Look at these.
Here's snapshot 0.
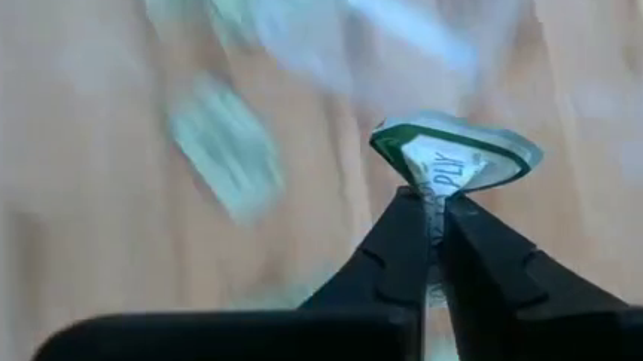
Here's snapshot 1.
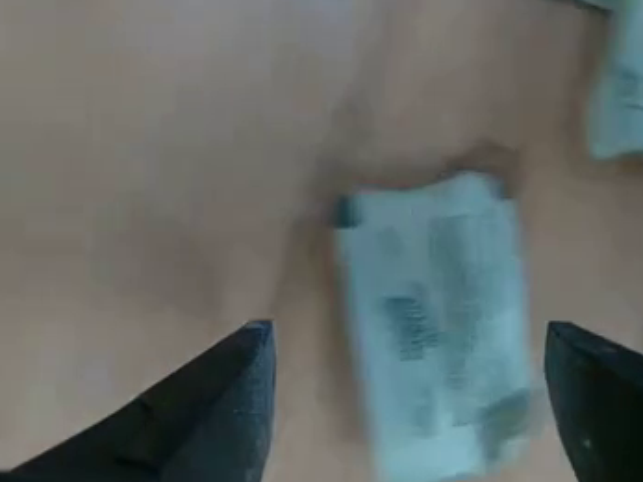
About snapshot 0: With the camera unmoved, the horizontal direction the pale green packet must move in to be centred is right.
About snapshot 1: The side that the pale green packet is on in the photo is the right.
